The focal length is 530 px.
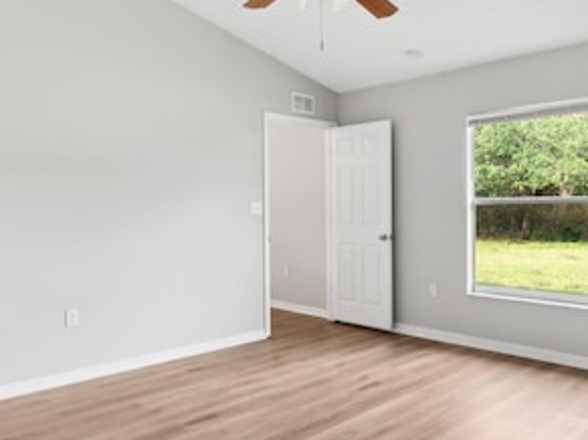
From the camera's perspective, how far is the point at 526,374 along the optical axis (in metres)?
3.77

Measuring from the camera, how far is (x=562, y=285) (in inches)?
164

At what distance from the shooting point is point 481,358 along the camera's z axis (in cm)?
427

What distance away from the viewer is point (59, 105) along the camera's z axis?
4221 millimetres

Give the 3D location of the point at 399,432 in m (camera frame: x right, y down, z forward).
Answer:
(0.60, 1.19, 2.92)

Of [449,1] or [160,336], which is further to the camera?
[160,336]

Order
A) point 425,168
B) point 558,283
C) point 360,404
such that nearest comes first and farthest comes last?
point 360,404 → point 558,283 → point 425,168

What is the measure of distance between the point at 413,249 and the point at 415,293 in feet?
1.46

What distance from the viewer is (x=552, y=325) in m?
4.04

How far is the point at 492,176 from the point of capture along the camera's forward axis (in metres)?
4.59

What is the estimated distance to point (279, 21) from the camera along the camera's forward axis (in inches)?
180

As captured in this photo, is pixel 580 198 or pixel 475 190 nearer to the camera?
pixel 580 198

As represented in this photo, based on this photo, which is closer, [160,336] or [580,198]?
[580,198]

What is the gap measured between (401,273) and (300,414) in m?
2.37

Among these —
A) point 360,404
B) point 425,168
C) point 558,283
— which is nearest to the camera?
point 360,404

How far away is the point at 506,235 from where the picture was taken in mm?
4473

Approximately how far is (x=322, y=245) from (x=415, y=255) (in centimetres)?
159

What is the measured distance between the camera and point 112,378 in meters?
4.29

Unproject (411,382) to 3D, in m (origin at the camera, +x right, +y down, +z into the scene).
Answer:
(0.87, 1.17, 3.77)

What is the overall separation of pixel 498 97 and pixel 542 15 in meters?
0.95

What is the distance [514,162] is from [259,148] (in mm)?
2374

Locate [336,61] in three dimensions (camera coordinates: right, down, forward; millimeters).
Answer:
(446, -1509, 5089)

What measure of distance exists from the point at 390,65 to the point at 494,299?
235 centimetres
